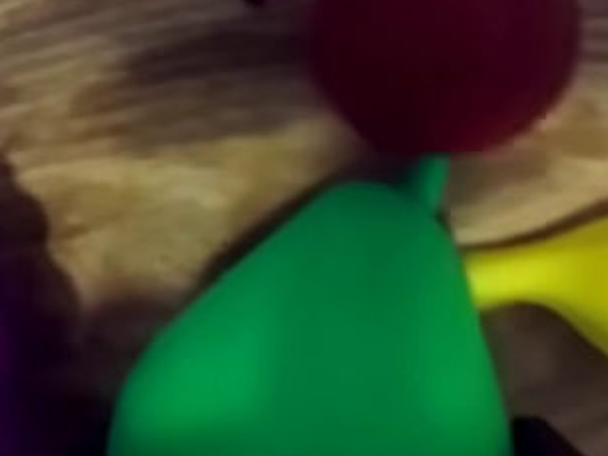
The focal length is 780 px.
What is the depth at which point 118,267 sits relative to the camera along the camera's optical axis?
16.3 cm

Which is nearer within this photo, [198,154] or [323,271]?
[323,271]

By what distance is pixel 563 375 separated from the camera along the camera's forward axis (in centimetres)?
16.3

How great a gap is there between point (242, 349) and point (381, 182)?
5.9 centimetres

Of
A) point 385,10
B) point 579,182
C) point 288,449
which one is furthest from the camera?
point 579,182

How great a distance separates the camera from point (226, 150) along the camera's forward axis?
16.1cm

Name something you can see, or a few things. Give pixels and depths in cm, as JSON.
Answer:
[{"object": "pear", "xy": [311, 417], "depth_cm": 10.2}, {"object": "small red fruit", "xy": [449, 20], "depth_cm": 12.7}]

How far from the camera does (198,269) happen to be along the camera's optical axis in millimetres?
162

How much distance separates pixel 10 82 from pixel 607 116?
5.12 inches

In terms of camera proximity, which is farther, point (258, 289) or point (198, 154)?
point (198, 154)

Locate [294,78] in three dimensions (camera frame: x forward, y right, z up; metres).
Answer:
(0.159, -0.002, 0.031)

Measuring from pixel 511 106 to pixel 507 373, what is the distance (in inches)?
2.46

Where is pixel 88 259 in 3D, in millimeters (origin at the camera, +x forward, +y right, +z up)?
(163, -46, -7)

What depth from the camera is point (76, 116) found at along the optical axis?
0.162 m

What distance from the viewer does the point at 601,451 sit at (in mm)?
163

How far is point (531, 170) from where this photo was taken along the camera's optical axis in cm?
15.9

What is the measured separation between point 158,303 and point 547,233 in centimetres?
8.4

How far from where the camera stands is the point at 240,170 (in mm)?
161
